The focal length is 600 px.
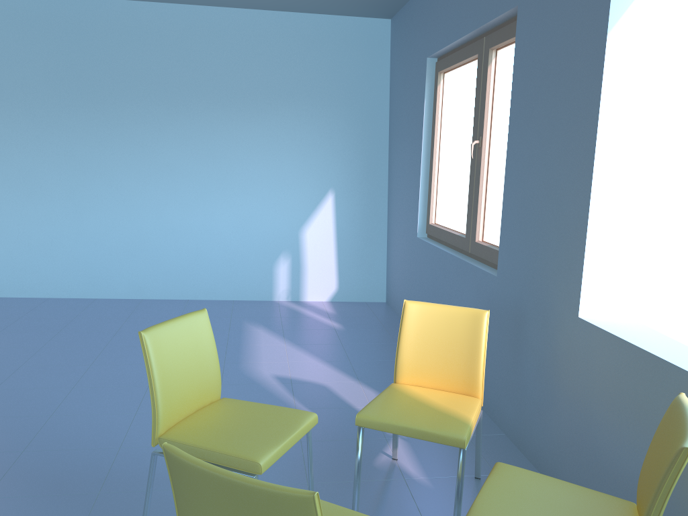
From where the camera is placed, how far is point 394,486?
2327 mm

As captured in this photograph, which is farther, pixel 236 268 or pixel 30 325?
pixel 236 268

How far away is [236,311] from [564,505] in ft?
11.9

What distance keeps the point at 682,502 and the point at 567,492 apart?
332mm

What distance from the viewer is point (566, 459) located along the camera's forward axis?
89.2 inches

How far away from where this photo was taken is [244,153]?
16.9 feet

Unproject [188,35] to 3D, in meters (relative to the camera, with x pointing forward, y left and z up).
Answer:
(5.04, 1.32, 1.89)

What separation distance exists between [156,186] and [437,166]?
7.89ft

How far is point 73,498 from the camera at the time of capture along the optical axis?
7.13ft

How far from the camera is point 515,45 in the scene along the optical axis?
108 inches

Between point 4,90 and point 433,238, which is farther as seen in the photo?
point 4,90

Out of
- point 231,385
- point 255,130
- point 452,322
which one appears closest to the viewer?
point 452,322

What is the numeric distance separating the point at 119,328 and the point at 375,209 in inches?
92.6

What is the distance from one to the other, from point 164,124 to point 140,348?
2.09m

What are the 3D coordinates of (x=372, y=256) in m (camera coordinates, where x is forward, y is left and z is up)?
(5.34, -0.26, 0.02)

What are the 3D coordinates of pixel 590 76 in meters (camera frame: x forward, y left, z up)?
(2.13, -0.88, 0.65)

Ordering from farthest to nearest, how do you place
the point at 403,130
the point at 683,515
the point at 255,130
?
1. the point at 255,130
2. the point at 403,130
3. the point at 683,515

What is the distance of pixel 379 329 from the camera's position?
4.49m

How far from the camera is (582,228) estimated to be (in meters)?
2.17

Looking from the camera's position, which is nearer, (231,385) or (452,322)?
(452,322)

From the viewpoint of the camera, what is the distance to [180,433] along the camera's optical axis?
1899 mm

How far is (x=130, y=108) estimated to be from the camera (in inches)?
196

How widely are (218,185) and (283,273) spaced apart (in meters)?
0.95
